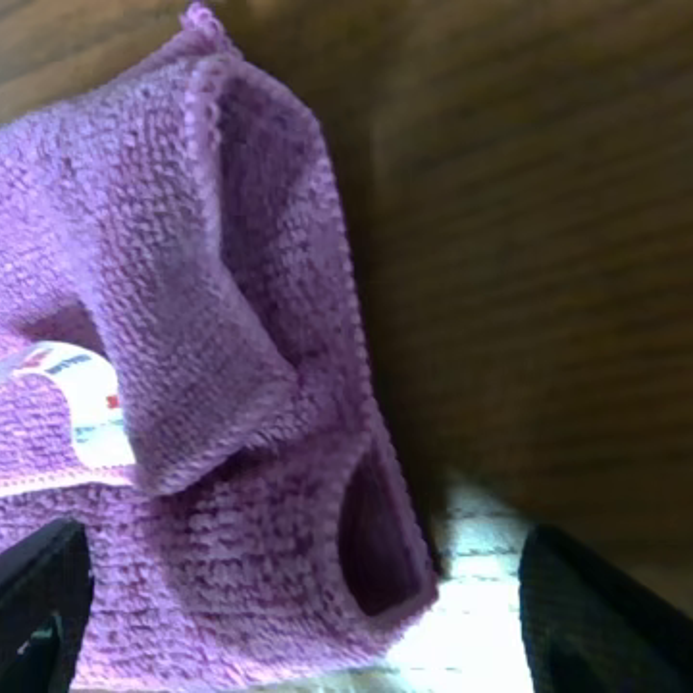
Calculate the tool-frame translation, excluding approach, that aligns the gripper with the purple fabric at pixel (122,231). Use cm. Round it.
3 left and 5 up

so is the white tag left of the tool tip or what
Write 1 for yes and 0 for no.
1

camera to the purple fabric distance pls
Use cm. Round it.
9

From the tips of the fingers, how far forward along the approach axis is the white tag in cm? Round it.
2

